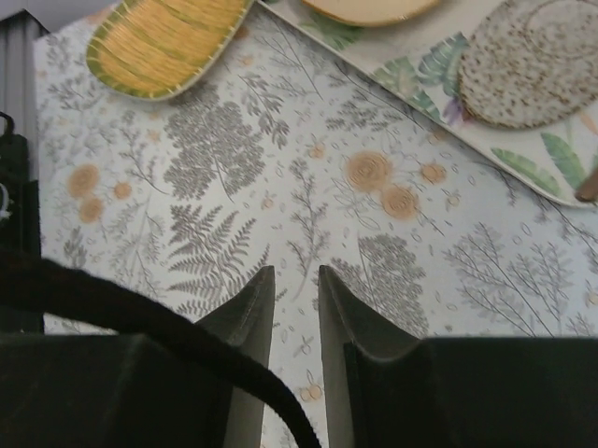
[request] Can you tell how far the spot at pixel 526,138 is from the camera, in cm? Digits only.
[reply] 29.8
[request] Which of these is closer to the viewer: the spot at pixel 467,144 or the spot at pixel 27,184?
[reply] spot at pixel 467,144
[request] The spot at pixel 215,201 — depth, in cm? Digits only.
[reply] 35.0
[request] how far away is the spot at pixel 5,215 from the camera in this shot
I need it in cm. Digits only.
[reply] 38.1
